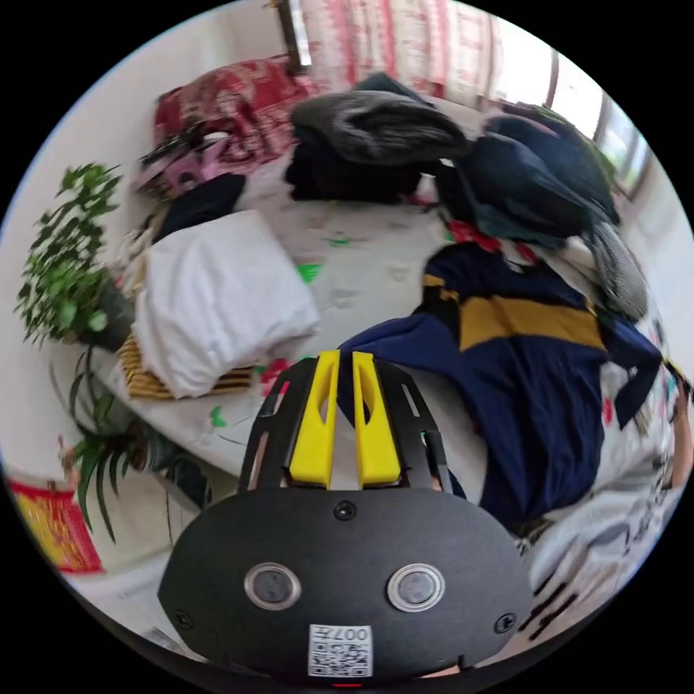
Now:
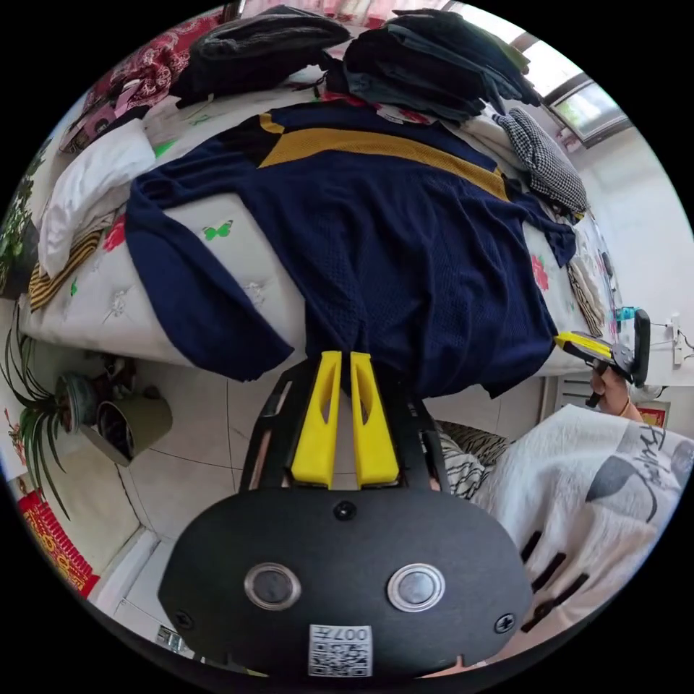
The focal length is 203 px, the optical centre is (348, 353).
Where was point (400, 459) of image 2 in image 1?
on the gripper
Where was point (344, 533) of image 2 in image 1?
on the gripper
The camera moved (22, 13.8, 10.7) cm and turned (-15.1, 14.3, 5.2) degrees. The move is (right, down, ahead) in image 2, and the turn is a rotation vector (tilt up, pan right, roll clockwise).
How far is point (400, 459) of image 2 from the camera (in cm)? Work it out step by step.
Match in image 1: it moves with the camera, so can't triangulate
Depth by eye ≈ 6.5 cm
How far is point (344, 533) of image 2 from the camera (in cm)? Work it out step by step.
Match in image 1: it moves with the camera, so can't triangulate
Depth by eye ≈ 4.0 cm
